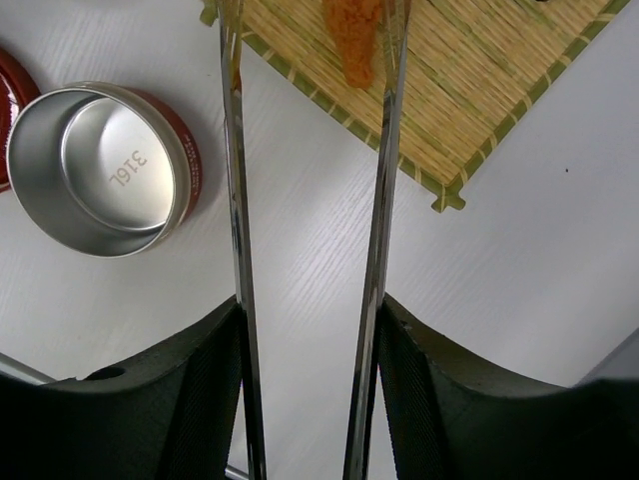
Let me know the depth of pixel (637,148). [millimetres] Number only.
286
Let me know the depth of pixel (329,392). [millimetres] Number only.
369
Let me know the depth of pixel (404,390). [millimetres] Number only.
93
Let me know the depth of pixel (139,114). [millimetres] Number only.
236
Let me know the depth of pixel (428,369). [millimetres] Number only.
79
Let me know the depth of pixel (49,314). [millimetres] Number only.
346
